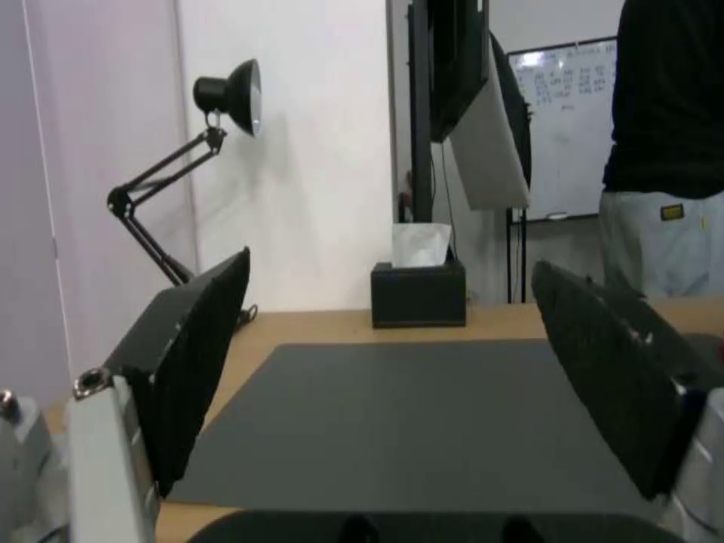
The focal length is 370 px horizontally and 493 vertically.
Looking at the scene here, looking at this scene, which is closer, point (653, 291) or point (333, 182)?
point (333, 182)

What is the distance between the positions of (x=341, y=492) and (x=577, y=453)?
0.800 feet

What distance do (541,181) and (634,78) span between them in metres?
1.645

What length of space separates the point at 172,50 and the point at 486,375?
939 millimetres

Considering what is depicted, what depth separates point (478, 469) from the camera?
0.364m

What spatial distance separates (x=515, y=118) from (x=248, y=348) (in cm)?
170.7

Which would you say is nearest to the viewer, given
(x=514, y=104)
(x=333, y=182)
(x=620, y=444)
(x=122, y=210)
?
(x=620, y=444)

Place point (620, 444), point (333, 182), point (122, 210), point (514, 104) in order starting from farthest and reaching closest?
point (514, 104) → point (333, 182) → point (122, 210) → point (620, 444)

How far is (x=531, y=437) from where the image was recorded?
0.405 m

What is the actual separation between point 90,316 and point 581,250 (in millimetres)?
3046

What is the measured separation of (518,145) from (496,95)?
0.271 meters

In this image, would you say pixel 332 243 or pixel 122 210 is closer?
pixel 122 210

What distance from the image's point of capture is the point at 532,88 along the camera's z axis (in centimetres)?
260.5

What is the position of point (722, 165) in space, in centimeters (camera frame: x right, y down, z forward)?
(99.9, -22.5, 100.2)

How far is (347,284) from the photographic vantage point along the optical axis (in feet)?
3.135

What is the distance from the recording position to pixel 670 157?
104.8cm

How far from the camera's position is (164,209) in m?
0.956

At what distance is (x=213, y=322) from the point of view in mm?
105

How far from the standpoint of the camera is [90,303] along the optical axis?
1.025m

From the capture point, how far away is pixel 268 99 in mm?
934

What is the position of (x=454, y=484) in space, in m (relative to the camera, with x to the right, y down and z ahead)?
(0.089, 0.152, 0.350)

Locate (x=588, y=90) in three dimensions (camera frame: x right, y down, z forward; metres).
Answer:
(1.592, -0.968, 2.540)

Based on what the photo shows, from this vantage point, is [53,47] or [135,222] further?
[53,47]
